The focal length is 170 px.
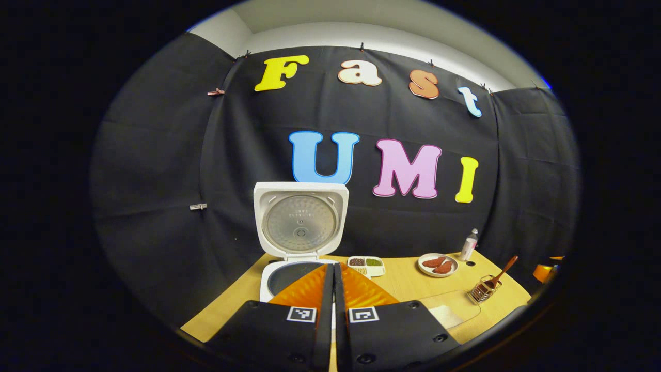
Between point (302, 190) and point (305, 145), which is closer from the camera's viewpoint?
point (302, 190)

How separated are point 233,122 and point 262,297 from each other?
0.896m

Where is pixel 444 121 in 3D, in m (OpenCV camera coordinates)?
(0.596, -0.412, 0.655)

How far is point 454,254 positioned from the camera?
62.3 centimetres

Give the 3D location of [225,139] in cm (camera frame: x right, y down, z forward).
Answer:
(-58.1, -31.2, 72.6)

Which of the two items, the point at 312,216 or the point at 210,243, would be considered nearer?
the point at 312,216

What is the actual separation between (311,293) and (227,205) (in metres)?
0.845

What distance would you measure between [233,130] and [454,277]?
1334mm

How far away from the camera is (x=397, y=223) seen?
0.748m

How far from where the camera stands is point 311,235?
444 millimetres

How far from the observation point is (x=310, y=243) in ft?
1.473

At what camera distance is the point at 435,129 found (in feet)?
2.195

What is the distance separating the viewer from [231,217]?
751 millimetres

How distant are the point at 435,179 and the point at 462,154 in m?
0.243

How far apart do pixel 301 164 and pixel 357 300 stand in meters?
0.739

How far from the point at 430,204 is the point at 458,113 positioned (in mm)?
638

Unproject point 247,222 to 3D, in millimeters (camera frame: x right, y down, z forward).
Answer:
(-445, 196, 774)

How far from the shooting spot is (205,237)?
65.8 centimetres

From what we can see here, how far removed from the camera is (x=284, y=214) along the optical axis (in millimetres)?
405

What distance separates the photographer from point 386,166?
740mm
